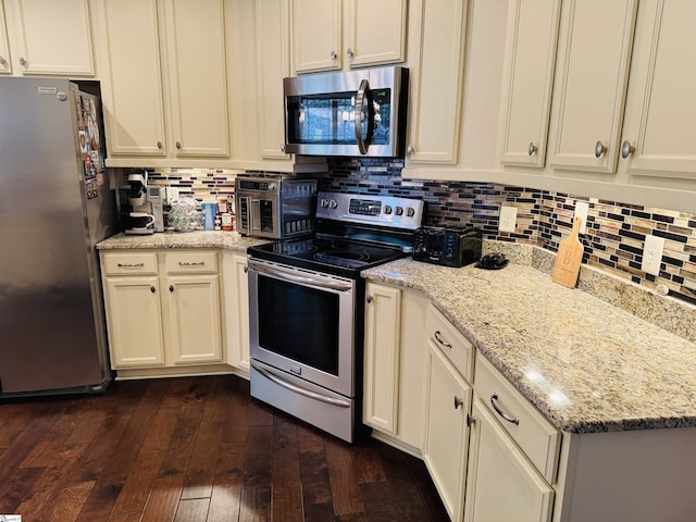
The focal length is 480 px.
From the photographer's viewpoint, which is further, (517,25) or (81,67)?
(81,67)

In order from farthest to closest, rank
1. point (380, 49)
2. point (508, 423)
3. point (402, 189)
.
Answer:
point (402, 189) > point (380, 49) > point (508, 423)

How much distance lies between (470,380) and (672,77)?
99 cm

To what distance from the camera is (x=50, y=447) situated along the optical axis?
2.35 metres

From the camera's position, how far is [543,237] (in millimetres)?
2258

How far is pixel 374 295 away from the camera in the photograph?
2.18 m

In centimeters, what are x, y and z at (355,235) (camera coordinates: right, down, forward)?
(4, -15, 283)

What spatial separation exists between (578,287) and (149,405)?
235 centimetres

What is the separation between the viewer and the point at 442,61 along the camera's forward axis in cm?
212

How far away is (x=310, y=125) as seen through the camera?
2.56m

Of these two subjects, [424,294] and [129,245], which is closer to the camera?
[424,294]

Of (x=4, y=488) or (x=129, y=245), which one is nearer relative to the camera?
(x=4, y=488)

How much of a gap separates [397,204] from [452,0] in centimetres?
101

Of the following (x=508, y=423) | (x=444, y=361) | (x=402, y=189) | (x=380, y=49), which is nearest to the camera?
(x=508, y=423)

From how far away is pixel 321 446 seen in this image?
2.39 metres

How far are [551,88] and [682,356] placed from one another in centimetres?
92

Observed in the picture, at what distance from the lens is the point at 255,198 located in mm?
2818

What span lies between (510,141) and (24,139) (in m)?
2.42

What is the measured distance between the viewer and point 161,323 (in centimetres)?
294

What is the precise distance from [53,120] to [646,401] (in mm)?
2830

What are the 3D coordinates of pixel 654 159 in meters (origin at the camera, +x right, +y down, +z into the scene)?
(0.74, -0.25, 1.15)

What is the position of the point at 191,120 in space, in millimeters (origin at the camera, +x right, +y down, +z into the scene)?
(-941, -849, 2879)

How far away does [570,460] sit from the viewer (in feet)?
3.38
